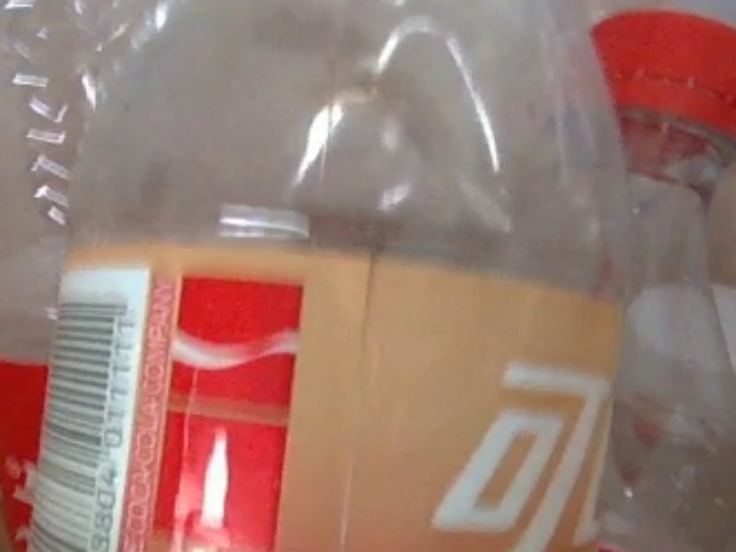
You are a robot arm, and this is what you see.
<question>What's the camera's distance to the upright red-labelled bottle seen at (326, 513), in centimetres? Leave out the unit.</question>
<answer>7.0</answer>
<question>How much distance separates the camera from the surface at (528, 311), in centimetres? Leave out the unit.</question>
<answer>8.2</answer>
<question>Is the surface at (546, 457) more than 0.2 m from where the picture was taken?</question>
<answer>No.</answer>
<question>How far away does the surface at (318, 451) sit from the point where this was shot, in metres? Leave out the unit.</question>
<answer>0.071</answer>
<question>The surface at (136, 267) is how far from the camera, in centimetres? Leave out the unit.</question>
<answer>8.1</answer>
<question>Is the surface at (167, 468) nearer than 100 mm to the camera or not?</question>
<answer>Yes.</answer>
